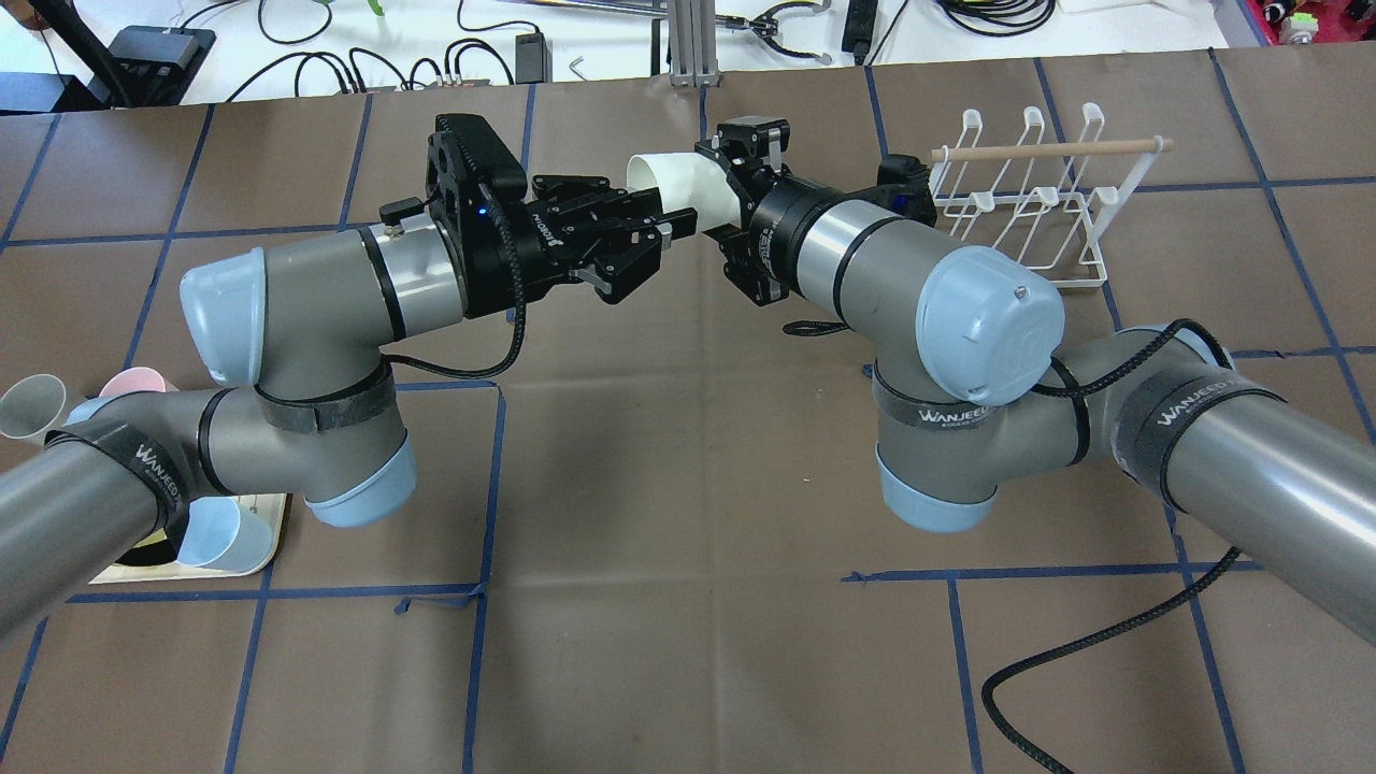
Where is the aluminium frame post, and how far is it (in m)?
(692, 59), 1.028 m
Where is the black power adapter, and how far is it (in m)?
(862, 14), 1.207 m
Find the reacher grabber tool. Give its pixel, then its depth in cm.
(767, 20), 122.0 cm
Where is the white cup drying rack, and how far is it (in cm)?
(1086, 228), 92.7 cm
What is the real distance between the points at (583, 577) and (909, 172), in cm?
51.9
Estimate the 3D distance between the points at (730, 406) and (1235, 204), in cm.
69.1
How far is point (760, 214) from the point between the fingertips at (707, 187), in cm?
13.7
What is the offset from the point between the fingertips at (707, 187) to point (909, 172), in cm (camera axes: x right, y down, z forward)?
14.0, 1.9, -11.2
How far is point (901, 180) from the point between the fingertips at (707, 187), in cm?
18.0
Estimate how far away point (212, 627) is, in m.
0.797
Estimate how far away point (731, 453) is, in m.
0.840
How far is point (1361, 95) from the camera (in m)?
0.997
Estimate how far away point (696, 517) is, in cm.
81.6
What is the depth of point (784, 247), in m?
0.493
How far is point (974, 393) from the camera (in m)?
0.396
